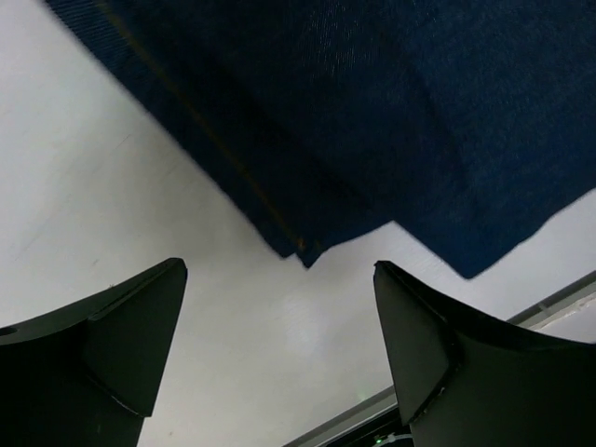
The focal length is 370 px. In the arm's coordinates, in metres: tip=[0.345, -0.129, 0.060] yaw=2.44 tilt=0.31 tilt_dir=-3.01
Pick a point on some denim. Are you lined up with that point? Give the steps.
Denim: pixel (342, 116)
Where the gripper would land: (264, 214)
Offset right in the image ~ 0.032 m
Offset up in the image ~ 0.051 m
Image right, in the arm's axes = (cos(yaw), sin(yaw)) = (cos(2.44), sin(2.44)) = (-0.764, 0.645)
Image up, in the arm's axes = (-sin(yaw), cos(yaw)) = (-0.645, -0.764)
Move = offset right * image right + offset up * image up = 0.032 * (-0.764, 0.645) + 0.051 * (-0.645, -0.764) = (-0.057, -0.018) m
New position = tip + move = (0.345, -0.129) + (-0.057, -0.018) = (0.288, -0.147) m
Distance to move = sqrt((-0.057)**2 + (-0.018)**2) = 0.060 m
Lined up (within 0.02 m)? 0.060 >= 0.02, so no
